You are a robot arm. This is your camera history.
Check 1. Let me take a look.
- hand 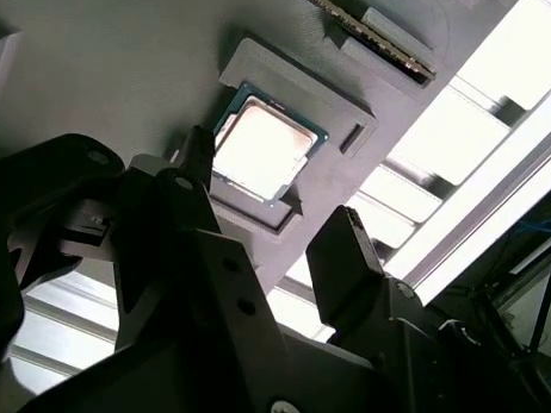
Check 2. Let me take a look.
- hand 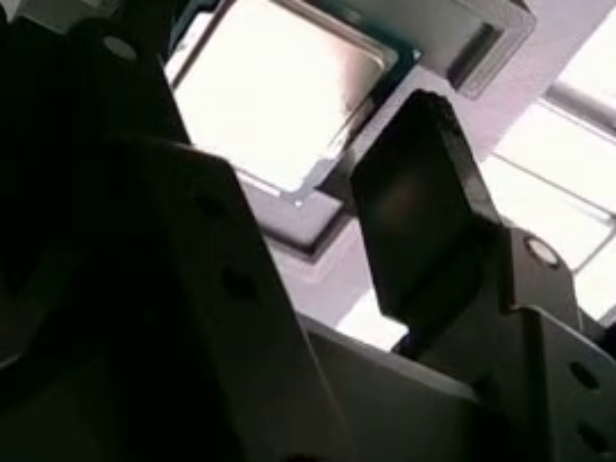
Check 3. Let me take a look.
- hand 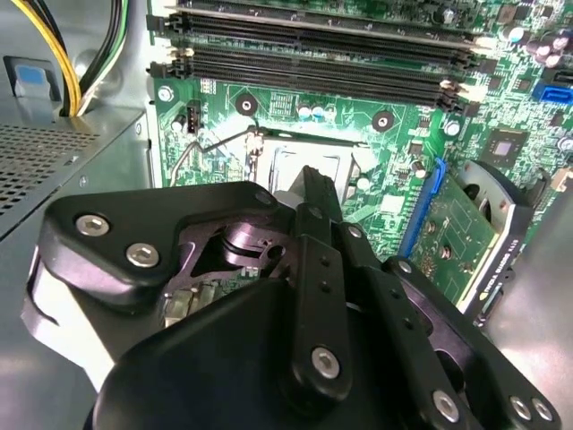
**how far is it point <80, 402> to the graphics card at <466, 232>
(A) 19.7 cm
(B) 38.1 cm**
A

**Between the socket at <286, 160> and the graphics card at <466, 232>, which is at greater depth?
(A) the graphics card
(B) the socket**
B

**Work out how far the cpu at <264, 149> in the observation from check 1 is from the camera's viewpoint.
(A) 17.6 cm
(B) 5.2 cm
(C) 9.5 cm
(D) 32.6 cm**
A

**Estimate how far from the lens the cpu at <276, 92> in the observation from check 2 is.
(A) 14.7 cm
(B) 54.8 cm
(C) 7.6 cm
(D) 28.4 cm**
A

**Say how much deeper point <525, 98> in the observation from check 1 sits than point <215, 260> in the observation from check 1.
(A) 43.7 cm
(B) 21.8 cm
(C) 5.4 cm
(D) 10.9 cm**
D

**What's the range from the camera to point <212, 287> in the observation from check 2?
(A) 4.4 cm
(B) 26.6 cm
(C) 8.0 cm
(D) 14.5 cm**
C

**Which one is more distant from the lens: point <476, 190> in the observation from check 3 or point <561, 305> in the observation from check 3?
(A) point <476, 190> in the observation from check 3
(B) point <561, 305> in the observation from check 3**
B

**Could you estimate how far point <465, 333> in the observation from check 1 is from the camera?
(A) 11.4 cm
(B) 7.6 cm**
A

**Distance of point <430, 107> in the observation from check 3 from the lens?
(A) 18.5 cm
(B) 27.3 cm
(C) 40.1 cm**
A

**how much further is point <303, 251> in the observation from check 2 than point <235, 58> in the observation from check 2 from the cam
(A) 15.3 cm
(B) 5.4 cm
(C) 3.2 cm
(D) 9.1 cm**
C

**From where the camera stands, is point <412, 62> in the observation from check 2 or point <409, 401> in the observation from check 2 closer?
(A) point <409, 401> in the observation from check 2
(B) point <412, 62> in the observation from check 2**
A

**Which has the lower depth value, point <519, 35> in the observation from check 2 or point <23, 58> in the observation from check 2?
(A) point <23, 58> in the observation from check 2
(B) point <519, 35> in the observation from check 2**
A

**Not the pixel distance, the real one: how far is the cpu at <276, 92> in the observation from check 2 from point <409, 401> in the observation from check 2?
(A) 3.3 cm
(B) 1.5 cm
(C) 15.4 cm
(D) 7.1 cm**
D

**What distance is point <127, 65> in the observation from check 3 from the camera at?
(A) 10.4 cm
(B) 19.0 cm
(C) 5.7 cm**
B

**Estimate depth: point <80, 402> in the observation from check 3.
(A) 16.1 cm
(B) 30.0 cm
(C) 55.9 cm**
A

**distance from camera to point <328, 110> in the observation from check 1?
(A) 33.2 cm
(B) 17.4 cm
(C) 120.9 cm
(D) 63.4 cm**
B

